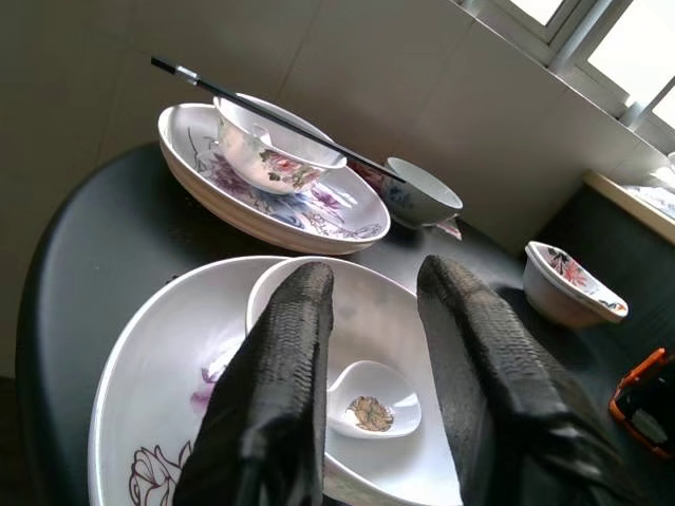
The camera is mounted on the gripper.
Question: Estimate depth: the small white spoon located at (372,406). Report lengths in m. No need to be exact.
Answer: 0.23 m

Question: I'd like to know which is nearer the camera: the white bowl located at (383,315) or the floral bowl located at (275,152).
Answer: The white bowl

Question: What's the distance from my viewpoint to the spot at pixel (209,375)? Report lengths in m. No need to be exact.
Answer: 0.20 m

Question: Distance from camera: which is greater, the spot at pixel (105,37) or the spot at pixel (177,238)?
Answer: The spot at pixel (105,37)

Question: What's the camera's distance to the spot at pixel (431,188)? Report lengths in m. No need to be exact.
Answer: 0.56 m

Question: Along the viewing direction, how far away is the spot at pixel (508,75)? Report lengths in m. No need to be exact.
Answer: 0.62 m

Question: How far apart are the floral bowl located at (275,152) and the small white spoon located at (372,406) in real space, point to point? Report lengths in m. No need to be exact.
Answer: 0.21 m

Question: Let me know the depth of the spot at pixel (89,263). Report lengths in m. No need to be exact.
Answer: 0.23 m

